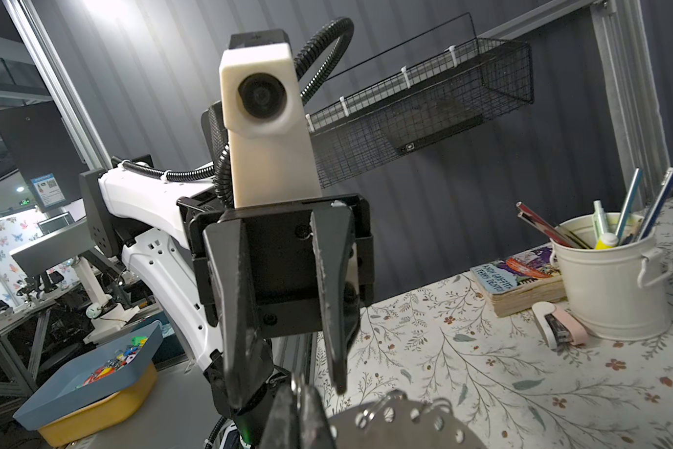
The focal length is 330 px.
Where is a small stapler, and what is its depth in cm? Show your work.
Location: (559, 329)
Edge pixels: (541, 333), (571, 316)
Apparent size = sqrt((571 - 541)**2 + (333 - 316)**2) = 34 px
True size ~ 4.5 cm
Depth = focal length * true size / apparent size = 330 * 4.5 / 34 = 43.7 cm
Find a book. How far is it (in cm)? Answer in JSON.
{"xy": [517, 280], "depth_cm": 51.3}
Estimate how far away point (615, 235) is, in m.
0.391
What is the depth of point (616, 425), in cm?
31.4
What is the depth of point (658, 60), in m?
0.564
